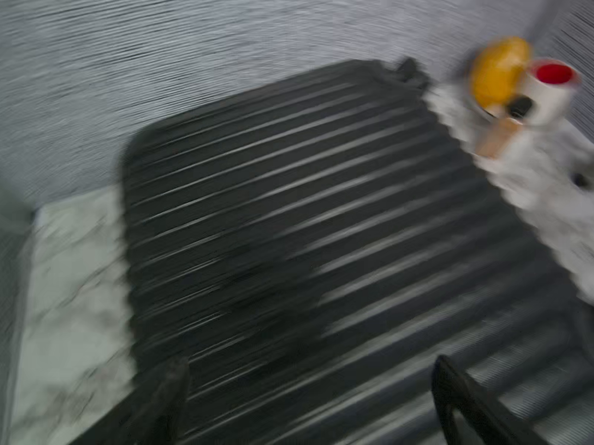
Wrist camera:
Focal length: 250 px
Query: Pixel (526, 15) closer than pixel (81, 79)? (Y/N)
Result: N
Query: Which of these is closer to the viewer: pixel (567, 118) or pixel (96, 319)?
Result: Pixel (96, 319)
Query: If I'm looking through this camera, how far away is pixel (53, 378)? No need to be exact.
Result: Approximately 361 mm
Query: Can you tell how far pixel (42, 117) is from the camera? No need to be exact.
Result: Approximately 407 mm
Query: What's the camera depth reading for pixel (285, 45)? No need to be exact.
Result: Approximately 447 mm
Query: Measure pixel (96, 319) to pixel (567, 118), straight line. No need to be exact.
Result: Approximately 986 mm
Query: what's the real distance pixel (42, 117) to pixel (526, 15)
No need to be exact.
Result: Approximately 964 mm
